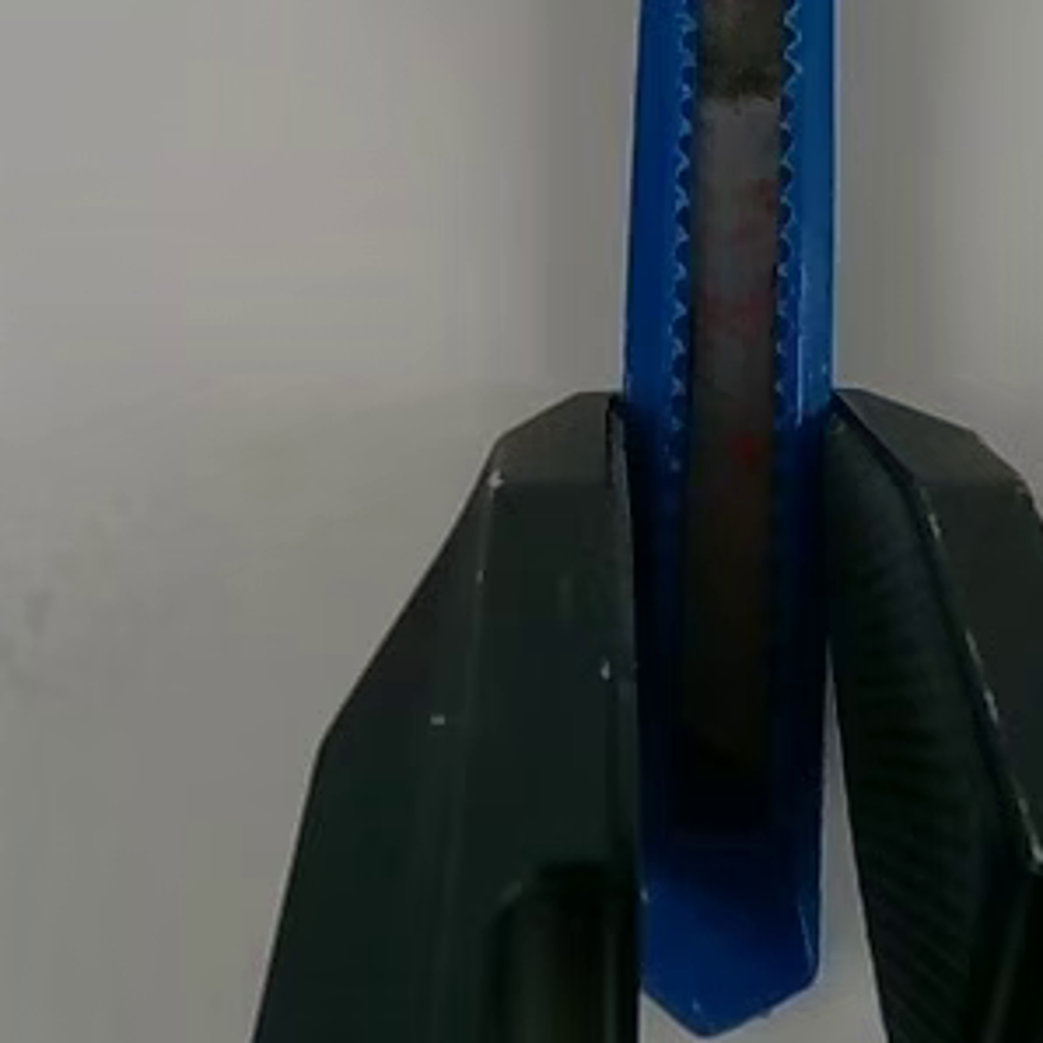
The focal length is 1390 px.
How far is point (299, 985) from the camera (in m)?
0.056
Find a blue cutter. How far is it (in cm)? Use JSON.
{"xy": [733, 176], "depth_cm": 9.6}
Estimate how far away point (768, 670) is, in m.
0.089
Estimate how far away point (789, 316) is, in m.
0.094
